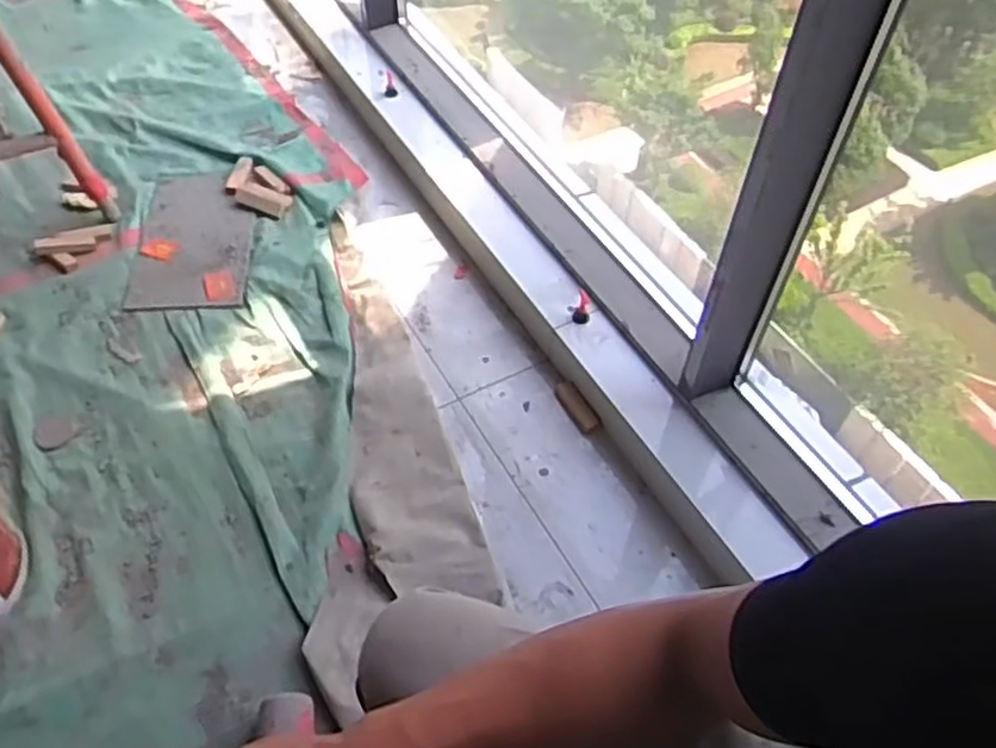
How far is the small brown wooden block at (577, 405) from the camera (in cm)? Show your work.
Opposite edges: (559, 382), (594, 431)
Actual span: about 10.9 cm
Apparent span = sqrt((594 - 559)^2 + (431 - 382)^2) = 60 px
Focal length: about 810 px
Distance from the camera = focal length * actual span / apparent span = 810 * 10.9 / 60 = 147.2 cm
